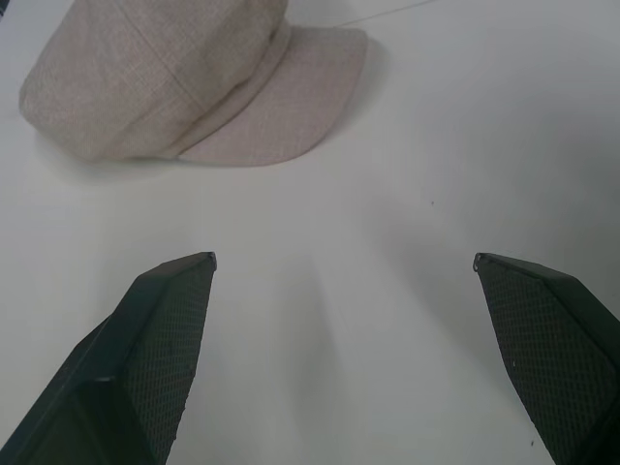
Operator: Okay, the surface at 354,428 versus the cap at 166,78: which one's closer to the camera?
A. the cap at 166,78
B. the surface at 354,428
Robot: B
